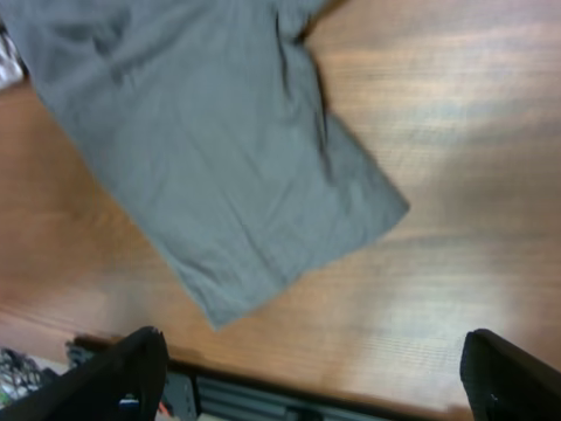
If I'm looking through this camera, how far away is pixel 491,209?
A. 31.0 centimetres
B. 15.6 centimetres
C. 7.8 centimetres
A
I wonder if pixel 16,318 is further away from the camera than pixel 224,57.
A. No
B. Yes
B
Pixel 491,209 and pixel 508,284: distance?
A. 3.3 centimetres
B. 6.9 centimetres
B
